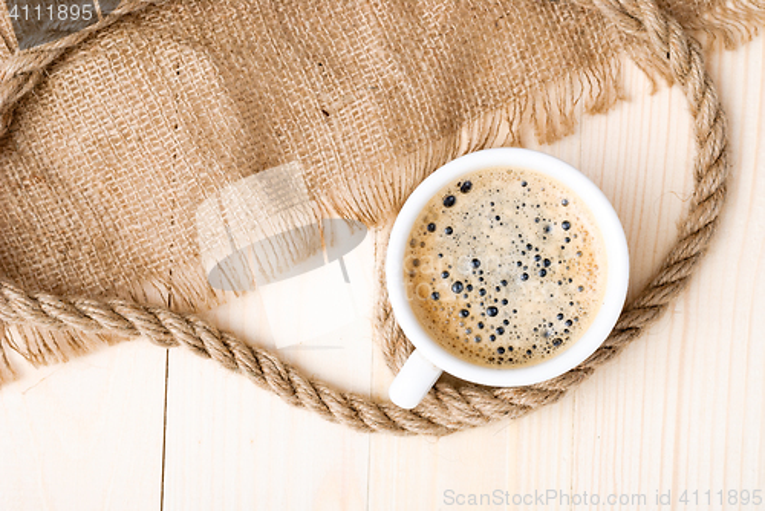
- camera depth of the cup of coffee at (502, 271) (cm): 31.9
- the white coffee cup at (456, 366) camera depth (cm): 31.0
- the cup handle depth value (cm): 31.4
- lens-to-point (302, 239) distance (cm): 35.0
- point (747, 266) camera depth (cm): 34.9
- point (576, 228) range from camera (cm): 31.9
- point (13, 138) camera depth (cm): 34.6
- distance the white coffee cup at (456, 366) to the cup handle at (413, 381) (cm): 1.6
